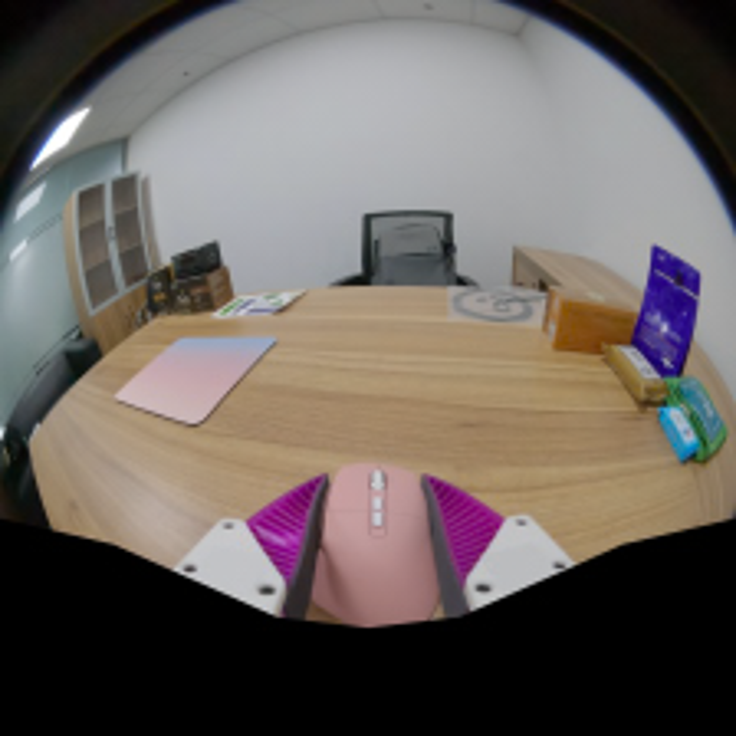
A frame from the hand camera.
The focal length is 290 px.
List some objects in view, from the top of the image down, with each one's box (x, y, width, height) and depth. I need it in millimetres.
1. black mesh office chair: [332, 210, 144, 76]; 1244 mm
2. black bag: [371, 223, 86, 63]; 1115 mm
3. brown cardboard box: [171, 266, 62, 49]; 621 mm
4. brown cardboard box: [542, 286, 95, 69]; 314 mm
5. pink blue mouse pad: [115, 338, 161, 86]; 358 mm

